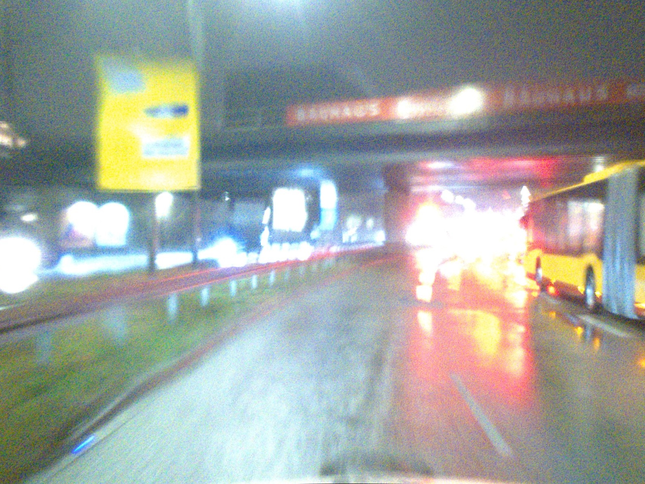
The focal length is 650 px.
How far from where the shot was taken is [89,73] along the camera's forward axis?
1559 cm

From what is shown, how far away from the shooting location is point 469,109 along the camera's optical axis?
29.8m

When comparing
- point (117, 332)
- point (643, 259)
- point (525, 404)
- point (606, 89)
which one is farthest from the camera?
point (606, 89)

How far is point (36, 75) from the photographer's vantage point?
15.0 m

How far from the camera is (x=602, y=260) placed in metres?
13.4

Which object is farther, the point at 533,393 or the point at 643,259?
the point at 643,259

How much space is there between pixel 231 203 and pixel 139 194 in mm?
2164

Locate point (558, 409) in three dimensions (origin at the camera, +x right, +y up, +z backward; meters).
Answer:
(2.24, -1.52, -6.10)

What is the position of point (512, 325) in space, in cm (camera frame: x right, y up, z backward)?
(355, -149, -1202)

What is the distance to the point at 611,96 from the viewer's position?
89.4ft

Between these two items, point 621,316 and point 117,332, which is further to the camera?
point 621,316

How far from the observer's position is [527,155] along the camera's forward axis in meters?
30.8

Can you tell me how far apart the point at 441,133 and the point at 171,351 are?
87.2 ft

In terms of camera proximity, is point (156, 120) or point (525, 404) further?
point (156, 120)

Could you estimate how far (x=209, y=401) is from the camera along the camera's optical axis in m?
6.40

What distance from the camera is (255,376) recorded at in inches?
292

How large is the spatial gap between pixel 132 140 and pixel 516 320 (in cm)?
958

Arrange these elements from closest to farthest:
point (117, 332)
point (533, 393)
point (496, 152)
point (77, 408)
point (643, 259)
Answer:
point (77, 408) → point (533, 393) → point (117, 332) → point (643, 259) → point (496, 152)

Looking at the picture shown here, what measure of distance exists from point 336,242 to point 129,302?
21795mm

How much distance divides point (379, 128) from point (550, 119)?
7944 millimetres

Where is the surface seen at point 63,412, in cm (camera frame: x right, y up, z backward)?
(-209, -131, -534)

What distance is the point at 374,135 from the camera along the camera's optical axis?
3172 centimetres

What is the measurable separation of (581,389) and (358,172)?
22778 mm
